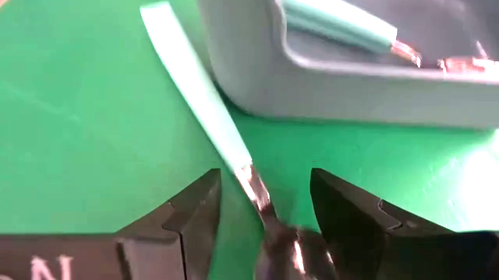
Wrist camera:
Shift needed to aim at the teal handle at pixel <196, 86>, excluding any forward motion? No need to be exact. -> 4 centimeters left / 4 centimeters up
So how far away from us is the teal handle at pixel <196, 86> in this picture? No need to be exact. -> 12 centimeters
